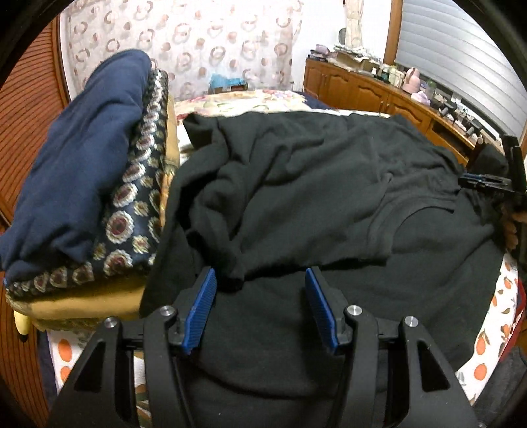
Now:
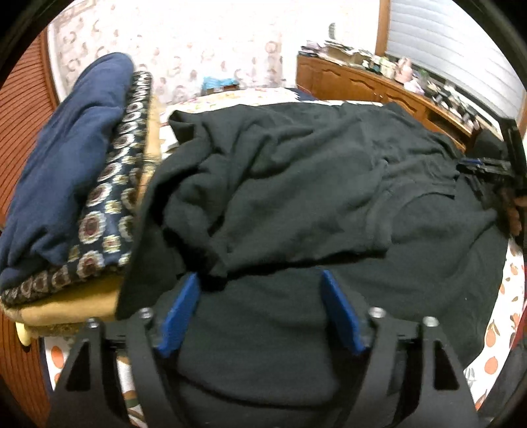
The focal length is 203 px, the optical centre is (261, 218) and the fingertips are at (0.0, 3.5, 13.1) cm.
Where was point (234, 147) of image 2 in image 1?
[250, 155]
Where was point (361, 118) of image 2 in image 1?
[368, 130]
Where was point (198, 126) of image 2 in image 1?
[214, 131]
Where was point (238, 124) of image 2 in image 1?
[254, 131]
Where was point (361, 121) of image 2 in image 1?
[368, 133]
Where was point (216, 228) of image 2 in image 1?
[235, 233]
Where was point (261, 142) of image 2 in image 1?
[276, 152]
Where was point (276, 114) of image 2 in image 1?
[289, 123]
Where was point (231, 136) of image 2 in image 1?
[247, 143]
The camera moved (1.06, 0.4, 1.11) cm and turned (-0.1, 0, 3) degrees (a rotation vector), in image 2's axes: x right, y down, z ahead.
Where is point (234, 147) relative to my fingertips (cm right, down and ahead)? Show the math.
Same point in image 1: (250, 155)
Lens distortion: small
Without the rotation = (250, 155) rotated by (0.1, 0, -3) degrees = (247, 155)
Parallax in x = 247 - 234 = 13 px
Pixels from centre = 247 - 261 = -14 px
Depth = (focal length × move right - pixels from centre × move ahead) / parallax = (203 × 1.06 - (-14) × 1.11) / 13 = (215.18 - (-15.54)) / 13 = 230.72 / 13 = 17.7 cm
Right of the camera ≈ -2.5 cm
Down from the camera ≈ -6.6 cm
Offset = (right, down, depth) - fingertips = (-2.5, -6.6, 17.7) - (0.0, 3.5, 13.1) = (-2.5, -10.1, 4.6) cm
Between the fingers? no
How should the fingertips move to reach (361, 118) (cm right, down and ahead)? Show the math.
Same point in image 1: (368, 130)
Lens distortion: too large to triangulate
Depth ≈ 24.1 cm
Right of the camera ≈ 14.5 cm
Down from the camera ≈ -14.5 cm
Offset = (right, down, depth) - fingertips = (14.5, -14.5, 24.1) - (0.0, 3.5, 13.1) = (14.5, -18.0, 11.0) cm
Between the fingers? no
